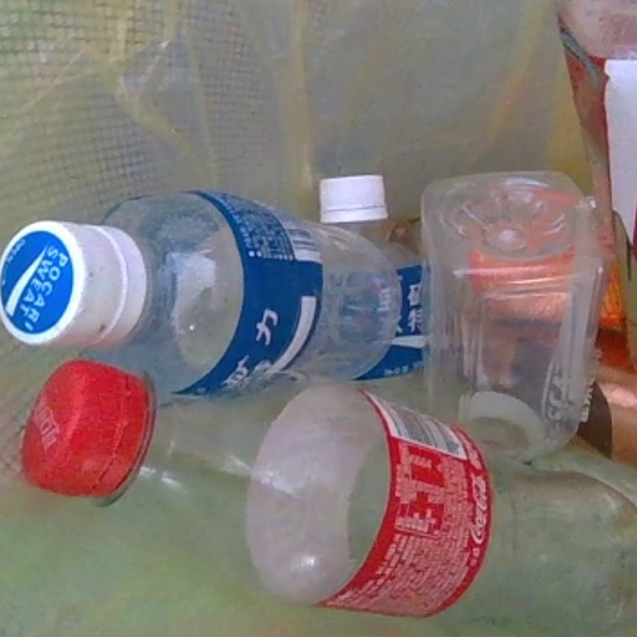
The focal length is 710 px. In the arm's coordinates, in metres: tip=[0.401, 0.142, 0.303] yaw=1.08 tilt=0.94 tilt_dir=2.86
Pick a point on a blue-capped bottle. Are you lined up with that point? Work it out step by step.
Blue-capped bottle: at (204, 291)
Where the gripper would land if lowered straight down: (452, 536)
Error right in the image ≈ -0.054 m
Error up in the image ≈ 0.059 m
Image right, in the arm's axes = (cos(yaw), sin(yaw)) = (cos(1.08), sin(1.08)) = (0.471, 0.882)
Image up, in the arm's axes = (-sin(yaw), cos(yaw)) = (-0.882, 0.471)
Move = error right × image right + error up × image up = -0.054 × (0.471, 0.882) + 0.059 × (-0.882, 0.471) = (-0.077, -0.020) m
New position = tip + move = (0.401, 0.142) + (-0.077, -0.020) = (0.324, 0.122) m
Length of the move = √((-0.077)² + (-0.020)²) = 0.080 m
Lined up (within 0.02 m)? 0.080 ≥ 0.02, so no
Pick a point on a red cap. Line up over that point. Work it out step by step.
Red cap: at (92, 415)
Where the gripper would land if lowered straight down: (452, 536)
Error right in the image ≈ -0.070 m
Error up in the image ≈ 0.024 m
Image right, in the arm's axes = (cos(yaw), sin(yaw)) = (cos(1.08), sin(1.08)) = (0.471, 0.882)
Image up, in the arm's axes = (-sin(yaw), cos(yaw)) = (-0.882, 0.471)
Move = error right × image right + error up × image up = -0.070 × (0.471, 0.882) + 0.024 × (-0.882, 0.471) = (-0.054, -0.050) m
New position = tip + move = (0.401, 0.142) + (-0.054, -0.050) = (0.347, 0.092) m
Length of the move = √((-0.054)² + (-0.050)²) = 0.074 m
Already lined up (within 0.02 m)? 0.074 ≥ 0.02, so no
